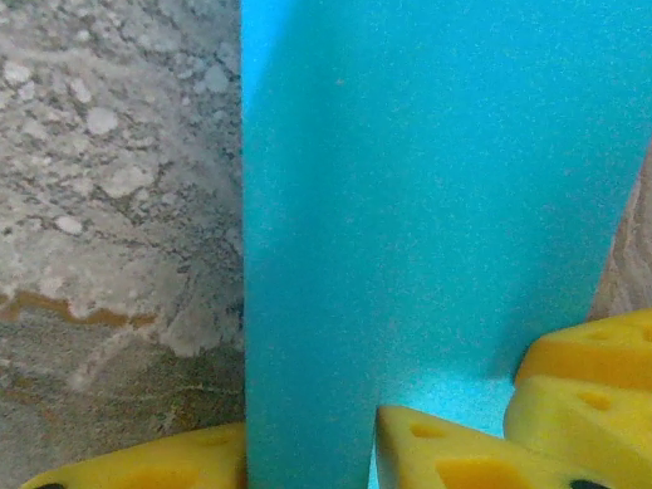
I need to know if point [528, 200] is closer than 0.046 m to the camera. No.
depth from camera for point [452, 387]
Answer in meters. I'd say 0.100 m.
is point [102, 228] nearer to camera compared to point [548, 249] Yes.
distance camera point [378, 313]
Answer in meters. Its depth is about 0.078 m.
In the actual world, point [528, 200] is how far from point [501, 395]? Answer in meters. Somewhere around 0.046 m.
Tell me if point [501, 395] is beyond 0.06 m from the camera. Yes.
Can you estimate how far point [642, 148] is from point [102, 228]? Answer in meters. Around 0.100 m, point to point.
